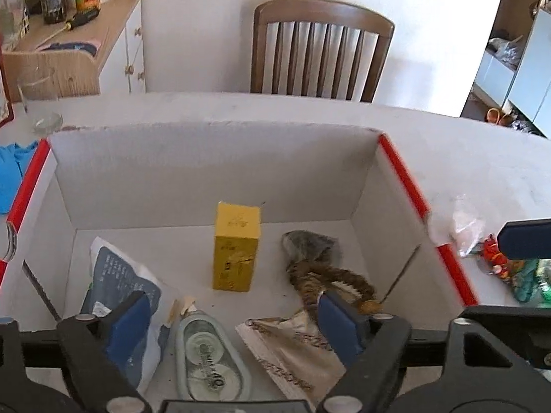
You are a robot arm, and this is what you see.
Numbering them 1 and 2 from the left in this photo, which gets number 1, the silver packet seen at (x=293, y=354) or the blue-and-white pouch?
the blue-and-white pouch
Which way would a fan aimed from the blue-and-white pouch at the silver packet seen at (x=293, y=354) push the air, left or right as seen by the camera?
right
